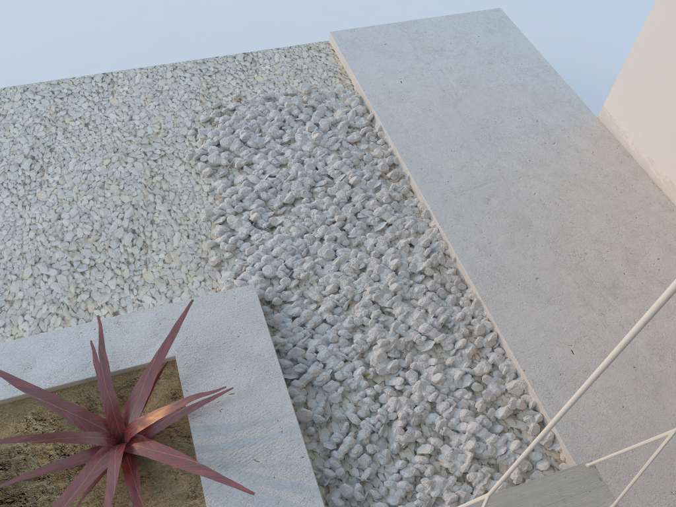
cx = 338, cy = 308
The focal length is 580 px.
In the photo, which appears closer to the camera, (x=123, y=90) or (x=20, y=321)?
(x=20, y=321)

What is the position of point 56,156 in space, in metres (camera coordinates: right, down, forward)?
(-1.29, -0.70, 2.67)

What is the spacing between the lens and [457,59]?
3.17 metres

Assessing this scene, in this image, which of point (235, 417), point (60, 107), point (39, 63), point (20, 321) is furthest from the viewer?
point (39, 63)

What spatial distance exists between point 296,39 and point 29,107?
7.33ft

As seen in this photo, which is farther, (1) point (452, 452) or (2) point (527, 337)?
(2) point (527, 337)

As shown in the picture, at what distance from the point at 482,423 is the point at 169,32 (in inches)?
152

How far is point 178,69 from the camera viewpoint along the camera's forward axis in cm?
308

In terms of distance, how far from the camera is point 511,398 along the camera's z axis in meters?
2.06

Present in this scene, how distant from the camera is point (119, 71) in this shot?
304 centimetres

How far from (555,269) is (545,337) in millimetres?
347

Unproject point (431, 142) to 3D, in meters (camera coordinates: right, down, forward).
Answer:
(0.44, -0.79, 2.77)

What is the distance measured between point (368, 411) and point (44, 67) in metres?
3.61

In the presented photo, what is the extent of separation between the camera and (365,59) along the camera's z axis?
3.12 metres

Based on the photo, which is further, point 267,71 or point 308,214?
point 267,71

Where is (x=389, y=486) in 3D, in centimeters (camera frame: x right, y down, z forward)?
(16, 57, 187)

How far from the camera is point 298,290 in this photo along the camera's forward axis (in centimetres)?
231

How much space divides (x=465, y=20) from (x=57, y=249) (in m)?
2.58

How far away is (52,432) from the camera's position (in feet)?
6.06

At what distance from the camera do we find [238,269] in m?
2.35

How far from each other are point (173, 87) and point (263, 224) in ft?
3.52

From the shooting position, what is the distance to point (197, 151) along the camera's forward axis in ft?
8.79

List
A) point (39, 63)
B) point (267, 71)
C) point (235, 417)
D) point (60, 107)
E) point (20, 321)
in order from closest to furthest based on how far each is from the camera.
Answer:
point (235, 417) < point (20, 321) < point (60, 107) < point (267, 71) < point (39, 63)
